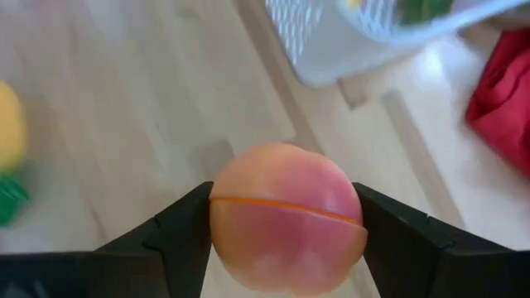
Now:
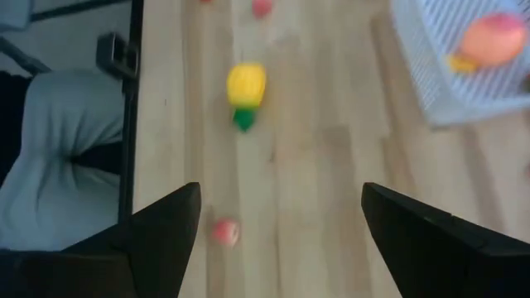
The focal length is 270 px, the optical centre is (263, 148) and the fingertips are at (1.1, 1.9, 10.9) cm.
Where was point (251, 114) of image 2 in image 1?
[10, 188]
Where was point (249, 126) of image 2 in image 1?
[16, 211]
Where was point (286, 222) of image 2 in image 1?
out of view
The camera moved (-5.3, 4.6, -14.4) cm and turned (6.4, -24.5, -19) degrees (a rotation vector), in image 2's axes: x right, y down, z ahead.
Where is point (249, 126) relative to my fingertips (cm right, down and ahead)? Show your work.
Same point in image 1: (16, 211)
Lens distortion: small
With the camera's turn undone = (16, 211) rotated by (-6.4, 24.5, 19) degrees = (163, 175)
Parallax in x = 163 - 249 = -86 px
Pixels from centre = 163 - 263 = -100 px
Depth = (focal length × move right - pixels from centre × move ahead) / parallax = (270 × (-5.3) - (-100) × (-14.4)) / (-86) = (-1431 - 1440) / (-86) = -2871 / (-86) = 33.4 cm
Right of the camera = (x - centre x) × depth / focal length = (249 - 263) × 33.4 / 270 = -1.7 cm
Down from the camera = (y - centre y) × depth / focal length = (126 - 148) × 33.4 / 270 = -2.7 cm
Offset = (right, down, depth) - fingertips = (-1.7, -2.7, 33.4) - (1.1, 1.9, 10.9) = (-2.8, -4.6, 22.5) cm
Between the fingers? no
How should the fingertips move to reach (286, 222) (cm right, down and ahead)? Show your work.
Same point in image 1: out of view, so can't triangulate
Depth by eye ≈ 29.8 cm
Right of the camera = (x - centre x) × depth / focal length = (286 - 263) × 29.8 / 270 = 2.5 cm
Down from the camera = (y - centre y) × depth / focal length = (222 - 148) × 29.8 / 270 = 8.2 cm
Offset = (right, down, depth) - fingertips = (2.5, 8.2, 29.8) - (1.1, 1.9, 10.9) = (1.4, 6.3, 18.9) cm
Between the fingers? no
